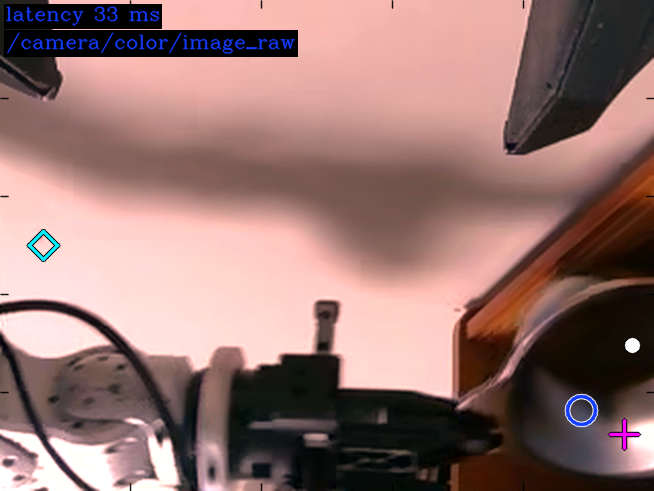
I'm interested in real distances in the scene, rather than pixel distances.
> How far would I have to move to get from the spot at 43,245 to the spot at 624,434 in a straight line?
About 308 mm
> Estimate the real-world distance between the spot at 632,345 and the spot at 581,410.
About 41 mm
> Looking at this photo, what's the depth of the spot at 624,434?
About 373 mm
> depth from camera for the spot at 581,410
About 377 mm
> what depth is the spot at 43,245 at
About 441 mm
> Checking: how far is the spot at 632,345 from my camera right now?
About 358 mm
